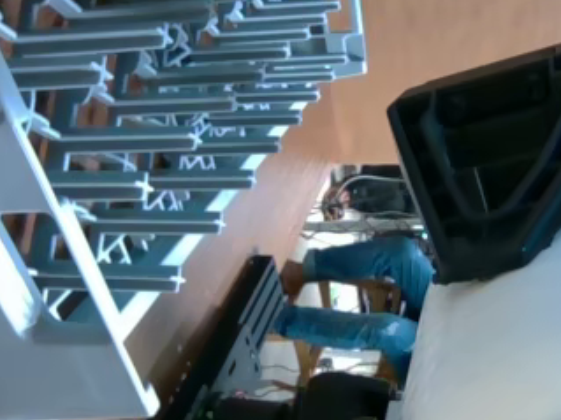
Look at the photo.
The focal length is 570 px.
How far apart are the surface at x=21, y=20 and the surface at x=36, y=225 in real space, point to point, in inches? Approximately 4.1 inches.
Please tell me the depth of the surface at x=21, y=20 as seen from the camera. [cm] I'd say 32.3 centimeters.
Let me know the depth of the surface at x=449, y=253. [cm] Around 10.0 centimeters.
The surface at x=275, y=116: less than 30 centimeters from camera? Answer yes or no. No
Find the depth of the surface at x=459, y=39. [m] I'd say 0.754 meters.
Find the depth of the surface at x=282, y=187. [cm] 69.0 centimeters or so.
